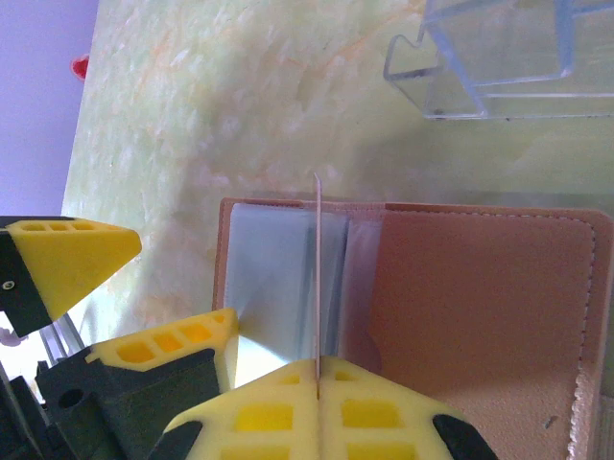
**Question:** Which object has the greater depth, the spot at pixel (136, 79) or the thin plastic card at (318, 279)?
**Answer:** Farther: the spot at pixel (136, 79)

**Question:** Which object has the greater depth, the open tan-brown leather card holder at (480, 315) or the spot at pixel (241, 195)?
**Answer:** Farther: the spot at pixel (241, 195)

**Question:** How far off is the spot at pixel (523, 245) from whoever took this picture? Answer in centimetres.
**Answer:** Estimated at 9.5 centimetres.

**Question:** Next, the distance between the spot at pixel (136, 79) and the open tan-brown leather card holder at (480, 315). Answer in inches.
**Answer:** roughly 13.9 inches

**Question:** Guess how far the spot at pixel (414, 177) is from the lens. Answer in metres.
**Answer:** I'd say 0.124 metres.

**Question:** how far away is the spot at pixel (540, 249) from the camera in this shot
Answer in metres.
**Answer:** Approximately 0.092 metres.

